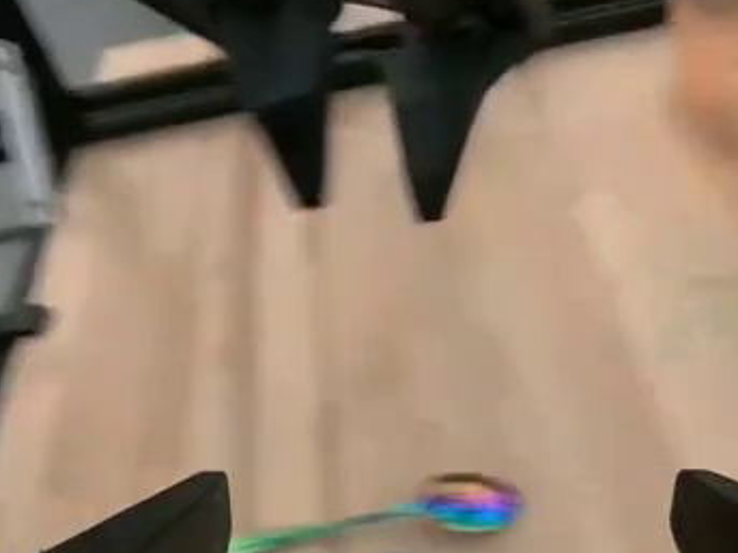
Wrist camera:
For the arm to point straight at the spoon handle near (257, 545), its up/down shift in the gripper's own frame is 0.163 metres down.
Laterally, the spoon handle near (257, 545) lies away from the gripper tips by 0.079 metres to the left.
